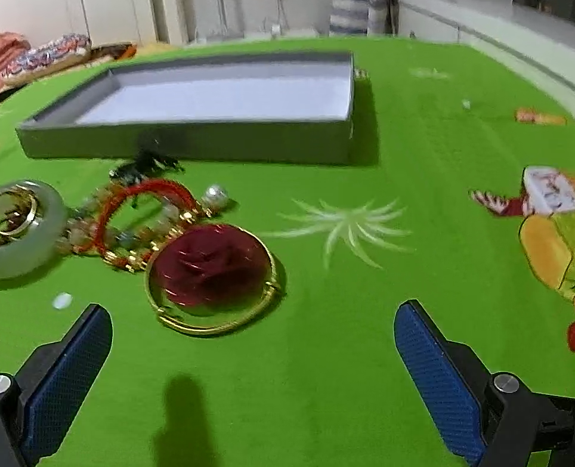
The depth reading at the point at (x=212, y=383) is 13.0 centimetres.
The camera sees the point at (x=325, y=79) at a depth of 35.1 centimetres.
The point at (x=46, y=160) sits 27.7 centimetres from the camera.
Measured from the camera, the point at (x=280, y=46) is 48.3 centimetres away.
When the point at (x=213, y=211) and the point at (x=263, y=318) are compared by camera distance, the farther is the point at (x=213, y=211).
